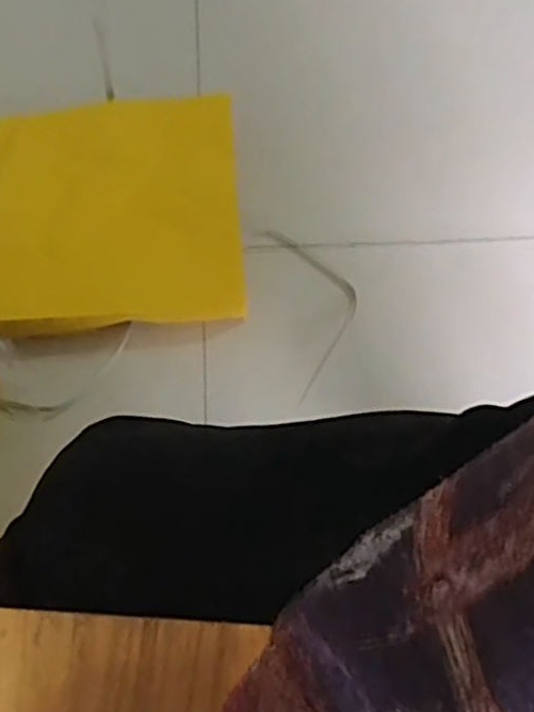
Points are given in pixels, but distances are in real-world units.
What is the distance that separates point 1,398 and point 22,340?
78 mm

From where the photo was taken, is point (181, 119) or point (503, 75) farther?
point (503, 75)

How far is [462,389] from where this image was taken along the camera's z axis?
932mm

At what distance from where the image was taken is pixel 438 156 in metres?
1.141

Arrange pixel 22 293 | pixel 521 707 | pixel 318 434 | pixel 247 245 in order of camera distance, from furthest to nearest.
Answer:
pixel 247 245 > pixel 22 293 > pixel 318 434 > pixel 521 707

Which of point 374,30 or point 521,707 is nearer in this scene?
point 521,707

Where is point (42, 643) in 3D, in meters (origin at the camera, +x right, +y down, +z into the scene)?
(-0.117, 0.150, 0.370)

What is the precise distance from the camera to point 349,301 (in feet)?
3.124

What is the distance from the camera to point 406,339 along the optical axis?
94.6 centimetres

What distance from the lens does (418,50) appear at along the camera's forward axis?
116.3cm

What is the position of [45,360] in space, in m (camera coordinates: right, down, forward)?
(-0.285, 0.006, 0.933)

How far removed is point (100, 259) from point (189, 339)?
14.3 centimetres

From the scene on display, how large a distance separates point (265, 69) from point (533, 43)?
1.299 feet

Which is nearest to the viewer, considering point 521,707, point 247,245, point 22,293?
point 521,707

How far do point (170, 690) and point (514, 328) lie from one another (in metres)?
0.706

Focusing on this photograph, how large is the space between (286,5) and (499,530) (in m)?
1.131

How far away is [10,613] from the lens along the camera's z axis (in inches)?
14.80

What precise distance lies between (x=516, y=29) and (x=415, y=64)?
0.496 ft

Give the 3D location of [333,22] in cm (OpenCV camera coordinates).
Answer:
(10.0, -50.9, 116.9)

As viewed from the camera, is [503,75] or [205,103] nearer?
[205,103]

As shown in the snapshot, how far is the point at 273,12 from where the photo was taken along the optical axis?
3.812 ft

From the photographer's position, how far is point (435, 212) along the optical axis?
1.135m

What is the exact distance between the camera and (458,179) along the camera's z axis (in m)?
1.138
